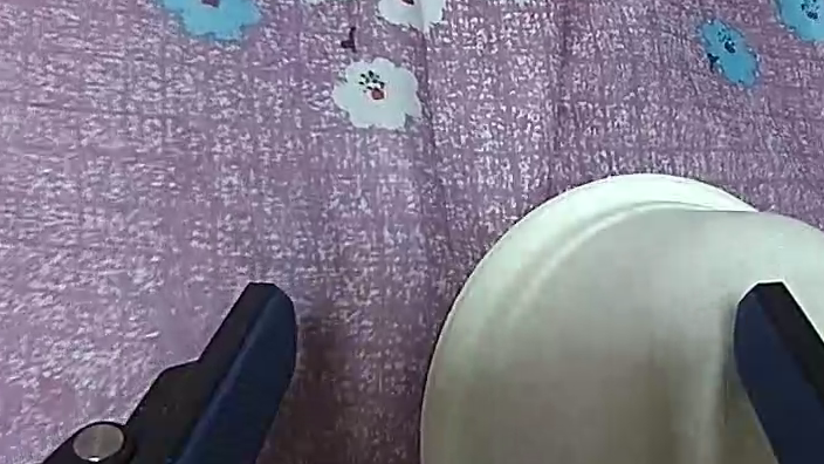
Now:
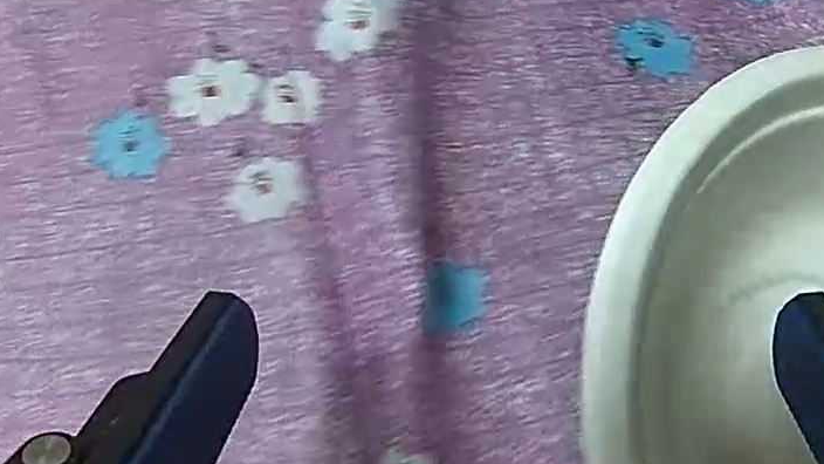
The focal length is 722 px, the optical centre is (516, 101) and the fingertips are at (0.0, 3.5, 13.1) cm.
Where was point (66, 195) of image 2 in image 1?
[117, 38]
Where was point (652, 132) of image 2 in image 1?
[725, 132]
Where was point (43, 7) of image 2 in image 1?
out of view
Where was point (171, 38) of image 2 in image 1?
out of view
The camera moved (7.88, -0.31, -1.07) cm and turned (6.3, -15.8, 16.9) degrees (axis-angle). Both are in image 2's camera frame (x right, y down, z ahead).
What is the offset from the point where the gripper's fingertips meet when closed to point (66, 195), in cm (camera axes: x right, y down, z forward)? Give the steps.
In image 1: (117, 38)
Lens distortion: too large to triangulate
Depth by eye ≈ 16.7 cm
Right of the camera ≈ -12.2 cm
Down from the camera ≈ 2.5 cm
From the fingertips = (right, down, depth) − fingertips = (-12.2, 2.5, 16.7) − (0.0, 3.5, 13.1) = (-12.2, -1.0, 3.6) cm
Would the fingertips close on that exact spot? no
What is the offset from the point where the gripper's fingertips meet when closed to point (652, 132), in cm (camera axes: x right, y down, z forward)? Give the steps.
In image 1: (725, 132)
Lens distortion: small
Without the rotation = (725, 132) rotated by (-6.3, 15.8, -16.9) degrees = (978, 118)
Shift in x = 978 − 652 = 326 px
Pixels from centre = 978 − 516 = 462 px
Depth = (focal length × move right − pixels from centre × move ahead) ÷ shift = (722 × 7.88 − 462 × (-1.07)) ÷ 326 = (5689.36 − (-494.34)) ÷ 326 = 6183.7 ÷ 326 = 19.0 cm
Right of the camera = (x − centre x) × depth ÷ focal length = (652 − 516) × 19.0 ÷ 722 = 3.6 cm
Down from the camera = (y − centre y) × depth ÷ focal length = (132 − 101) × 19.0 ÷ 722 = 0.8 cm
From the fingertips = (right, down, depth) − fingertips = (3.6, 0.8, 19.0) − (0.0, 3.5, 13.1) = (3.6, -2.7, 5.9) cm
Would the fingertips close on that exact spot? no
